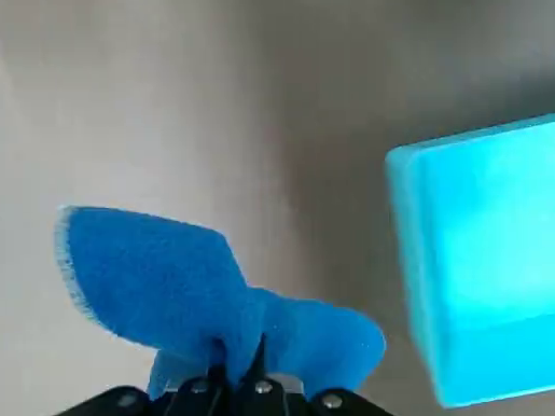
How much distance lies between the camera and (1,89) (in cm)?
40.5

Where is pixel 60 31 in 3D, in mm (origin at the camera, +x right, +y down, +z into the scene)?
(-207, -168, 395)

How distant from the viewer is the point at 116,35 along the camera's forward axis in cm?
39.7

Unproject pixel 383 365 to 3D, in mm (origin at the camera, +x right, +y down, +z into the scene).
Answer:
(122, 183, 481)

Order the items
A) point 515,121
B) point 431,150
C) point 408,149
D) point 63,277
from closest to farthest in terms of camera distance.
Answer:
point 431,150 < point 408,149 < point 515,121 < point 63,277

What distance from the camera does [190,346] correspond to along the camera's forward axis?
131mm

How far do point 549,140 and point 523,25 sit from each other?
0.114 metres

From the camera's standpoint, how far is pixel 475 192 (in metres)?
0.434

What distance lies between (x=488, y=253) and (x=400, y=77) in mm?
209

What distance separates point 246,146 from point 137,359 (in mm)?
276

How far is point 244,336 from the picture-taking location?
13.0 centimetres

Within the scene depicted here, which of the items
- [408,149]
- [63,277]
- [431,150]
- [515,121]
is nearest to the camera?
[431,150]

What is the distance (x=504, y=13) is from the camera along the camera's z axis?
400 millimetres

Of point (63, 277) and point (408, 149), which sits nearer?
point (408, 149)

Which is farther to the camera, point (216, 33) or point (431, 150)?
point (216, 33)

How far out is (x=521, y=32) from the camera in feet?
1.326

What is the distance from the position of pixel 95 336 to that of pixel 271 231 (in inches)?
9.33

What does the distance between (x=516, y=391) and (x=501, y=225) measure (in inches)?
6.39

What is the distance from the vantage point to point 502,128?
0.391m

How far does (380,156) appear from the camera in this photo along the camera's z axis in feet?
1.401

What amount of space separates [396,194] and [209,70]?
0.707ft

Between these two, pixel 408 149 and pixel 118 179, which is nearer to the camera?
pixel 408 149

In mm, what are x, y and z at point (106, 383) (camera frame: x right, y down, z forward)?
(-202, 207, 480)
